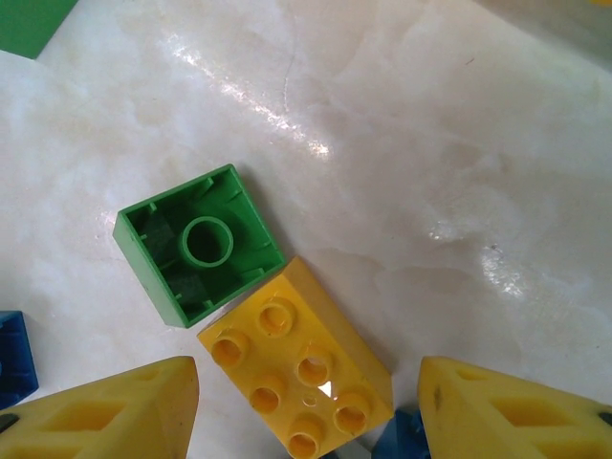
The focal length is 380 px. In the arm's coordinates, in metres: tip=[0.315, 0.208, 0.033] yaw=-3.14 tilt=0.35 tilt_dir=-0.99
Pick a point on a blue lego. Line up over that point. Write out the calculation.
Blue lego: at (17, 373)
Where the gripper would land: (309, 372)
Offset right in the picture ~ -0.112 m
Offset up in the picture ~ -0.023 m
Picture right, in the arm's axes = (cos(yaw), sin(yaw)) = (cos(-3.14), sin(-3.14)) = (-1.000, -0.002)
Picture up, in the arm's axes = (-sin(yaw), cos(yaw)) = (0.002, -1.000)
Move = offset right * picture right + offset up * picture up = -0.112 * (-1.000, -0.002) + (-0.023) * (0.002, -1.000) = (0.112, 0.023) m
Target = tip + move = (0.315, 0.208) + (0.112, 0.023) = (0.427, 0.231) m
Length of the move = sqrt(0.112**2 + 0.023**2) = 0.114 m
Lined up before the move (within 0.02 m)? 0.114 >= 0.02, so no
